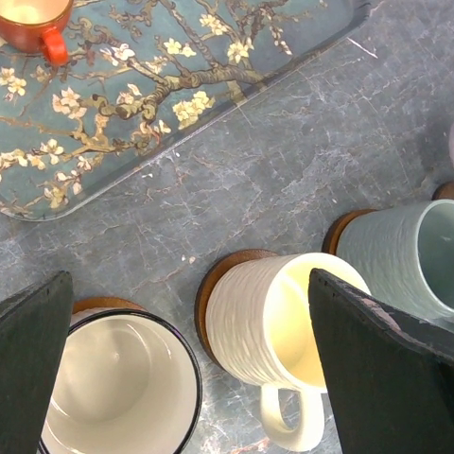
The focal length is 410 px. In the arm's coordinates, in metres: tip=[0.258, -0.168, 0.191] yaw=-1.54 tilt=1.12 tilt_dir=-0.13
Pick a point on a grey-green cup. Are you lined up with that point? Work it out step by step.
Grey-green cup: pixel (416, 246)
Spot straight below the gripper: (116, 299)
Error right in the picture ≈ 0.206 m
Error up in the picture ≈ 0.037 m
Picture right, in the arm's axes = (cos(yaw), sin(yaw)) = (cos(-1.54), sin(-1.54)) = (0.031, -1.000)
Picture up, in the arm's axes = (-sin(yaw), cos(yaw)) = (1.000, 0.031)
Move = error right × picture right + error up × picture up = 0.206 × (0.031, -1.000) + 0.037 × (1.000, 0.031) = (0.043, -0.205) m
New position = tip + move = (0.258, -0.168) + (0.043, -0.205) = (0.301, -0.373) m
Distance to move = √(0.043² + (-0.205)²) = 0.209 m
Lined up (within 0.02 m)? 0.209 ≥ 0.02, so no
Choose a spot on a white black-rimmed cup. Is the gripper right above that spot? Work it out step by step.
White black-rimmed cup: pixel (124, 407)
Spot straight below the gripper: (116, 299)
Error right in the picture ≈ 0.008 m
Error up in the picture ≈ -0.076 m
Picture right, in the arm's axes = (cos(yaw), sin(yaw)) = (cos(-1.54), sin(-1.54)) = (0.031, -1.000)
Picture up, in the arm's axes = (-sin(yaw), cos(yaw)) = (1.000, 0.031)
Move = error right × picture right + error up × picture up = 0.008 × (0.031, -1.000) + (-0.076) × (1.000, 0.031) = (-0.076, -0.010) m
New position = tip + move = (0.258, -0.168) + (-0.076, -0.010) = (0.182, -0.178) m
Distance to move = √((-0.076)² + (-0.010)²) = 0.077 m
Lined up (within 0.02 m)? 0.077 ≥ 0.02, so no
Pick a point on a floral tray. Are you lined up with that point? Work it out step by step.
Floral tray: pixel (49, 131)
Spot straight below the gripper: (116, 299)
Error right in the picture ≈ -0.056 m
Error up in the picture ≈ 0.127 m
Picture right, in the arm's axes = (cos(yaw), sin(yaw)) = (cos(-1.54), sin(-1.54)) = (0.031, -1.000)
Picture up, in the arm's axes = (-sin(yaw), cos(yaw)) = (1.000, 0.031)
Move = error right × picture right + error up × picture up = -0.056 × (0.031, -1.000) + 0.127 × (1.000, 0.031) = (0.125, 0.060) m
New position = tip + move = (0.258, -0.168) + (0.125, 0.060) = (0.383, -0.108) m
Distance to move = √(0.125² + 0.060²) = 0.139 m
Lined up (within 0.02 m)? 0.139 ≥ 0.02, so no
